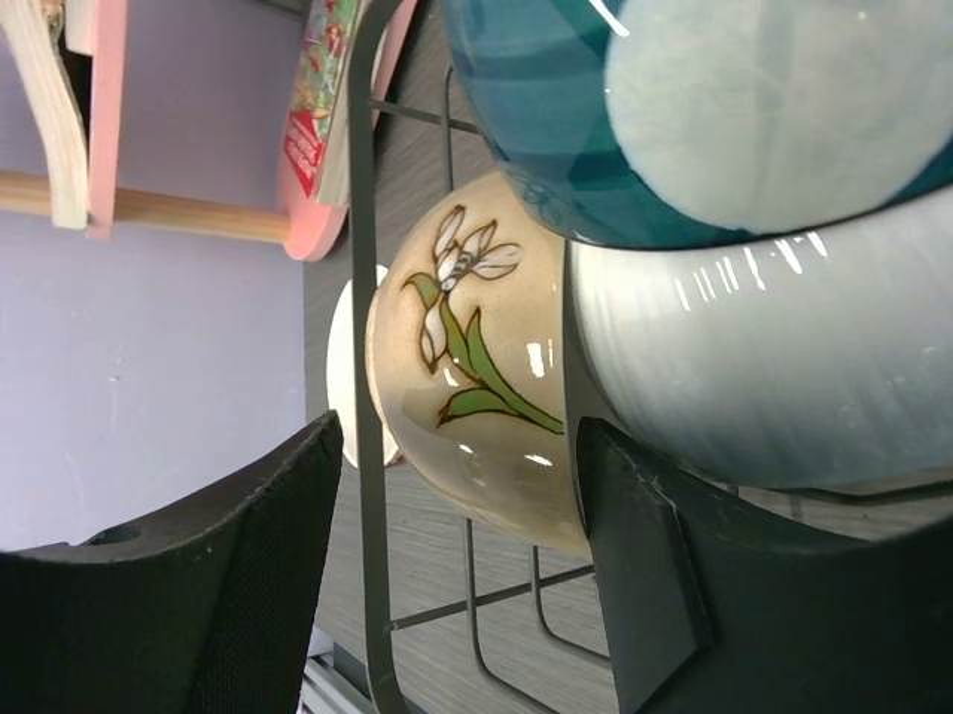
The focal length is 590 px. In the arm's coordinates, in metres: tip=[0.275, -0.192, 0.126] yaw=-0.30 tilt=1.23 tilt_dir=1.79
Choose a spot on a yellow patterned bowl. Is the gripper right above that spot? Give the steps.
Yellow patterned bowl: at (465, 330)
Where the gripper would land: (464, 431)
Gap right in the image: about 0.018 m
Gap up in the image: about 0.022 m
Image right, in the arm's axes = (cos(yaw), sin(yaw)) = (cos(-0.30), sin(-0.30)) = (0.955, -0.296)
Image up, in the arm's axes = (-sin(yaw), cos(yaw)) = (0.296, 0.955)
Move = gap right * image right + gap up * image up = 0.018 * (0.955, -0.296) + 0.022 * (0.296, 0.955) = (0.024, 0.016) m
New position = tip + move = (0.275, -0.192) + (0.024, 0.016) = (0.299, -0.176) m
Distance to move = sqrt(0.024^2 + 0.016^2) = 0.029 m
Lined up (within 0.02 m)? 0.029 >= 0.02, so no
